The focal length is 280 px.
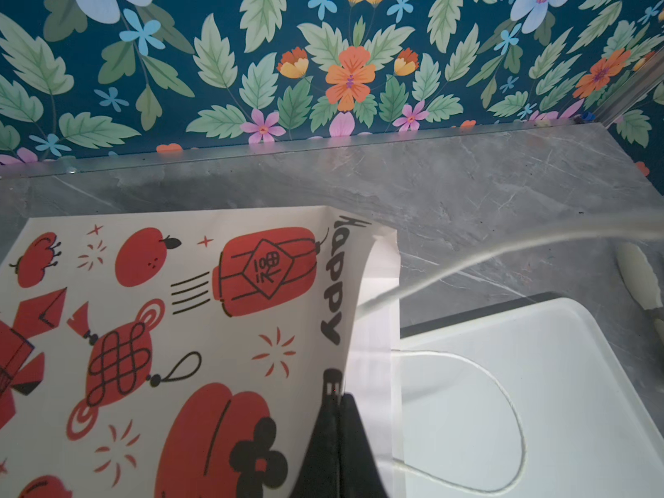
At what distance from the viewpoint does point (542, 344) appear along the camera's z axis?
32.6 cm

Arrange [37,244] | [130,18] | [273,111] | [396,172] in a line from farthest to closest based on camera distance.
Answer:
1. [396,172]
2. [273,111]
3. [130,18]
4. [37,244]

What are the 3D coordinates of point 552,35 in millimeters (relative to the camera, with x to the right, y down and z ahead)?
(330, -297, 407)

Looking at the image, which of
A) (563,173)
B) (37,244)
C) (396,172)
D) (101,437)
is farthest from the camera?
(563,173)

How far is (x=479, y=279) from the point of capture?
1.174 feet

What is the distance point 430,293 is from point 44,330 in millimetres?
349

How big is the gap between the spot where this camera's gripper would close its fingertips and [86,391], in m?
0.165

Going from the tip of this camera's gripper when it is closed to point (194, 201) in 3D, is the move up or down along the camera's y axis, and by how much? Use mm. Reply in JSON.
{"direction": "up", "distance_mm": 107}

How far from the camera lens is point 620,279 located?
1.279ft

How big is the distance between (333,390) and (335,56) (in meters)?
0.369

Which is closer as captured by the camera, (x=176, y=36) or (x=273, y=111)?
(x=176, y=36)

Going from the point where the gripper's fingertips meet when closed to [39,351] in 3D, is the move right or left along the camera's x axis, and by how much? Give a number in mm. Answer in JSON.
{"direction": "left", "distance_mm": 192}

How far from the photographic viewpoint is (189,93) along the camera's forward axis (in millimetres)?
344

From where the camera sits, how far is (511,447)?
0.902 ft

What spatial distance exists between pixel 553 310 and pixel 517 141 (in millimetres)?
298

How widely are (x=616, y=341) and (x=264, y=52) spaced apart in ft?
1.812

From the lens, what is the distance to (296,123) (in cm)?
41.6

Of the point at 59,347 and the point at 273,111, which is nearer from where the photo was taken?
the point at 59,347

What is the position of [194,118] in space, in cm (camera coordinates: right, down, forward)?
(-17.8, -15.9, 37.0)

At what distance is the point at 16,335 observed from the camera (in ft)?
0.637

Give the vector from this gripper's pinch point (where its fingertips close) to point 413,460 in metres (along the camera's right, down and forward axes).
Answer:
(0.076, 0.137, 0.166)

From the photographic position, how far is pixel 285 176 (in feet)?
1.267

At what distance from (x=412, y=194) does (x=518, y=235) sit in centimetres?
16.3

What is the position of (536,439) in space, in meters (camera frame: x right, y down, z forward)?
(0.214, 0.186, 0.281)

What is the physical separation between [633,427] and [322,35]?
0.548 metres

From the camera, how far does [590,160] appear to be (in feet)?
1.638

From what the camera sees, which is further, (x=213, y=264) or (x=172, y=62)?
(x=172, y=62)
